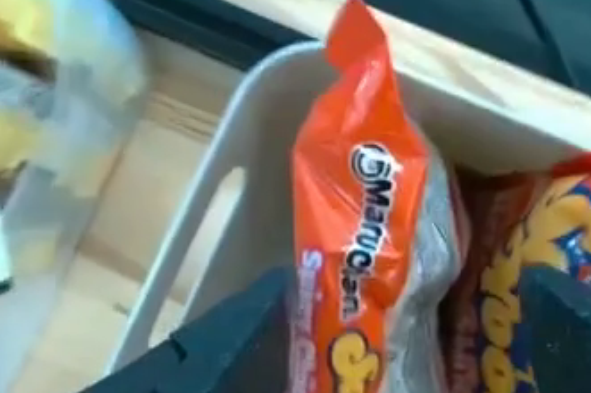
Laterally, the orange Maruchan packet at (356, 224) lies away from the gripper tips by 1 cm left.
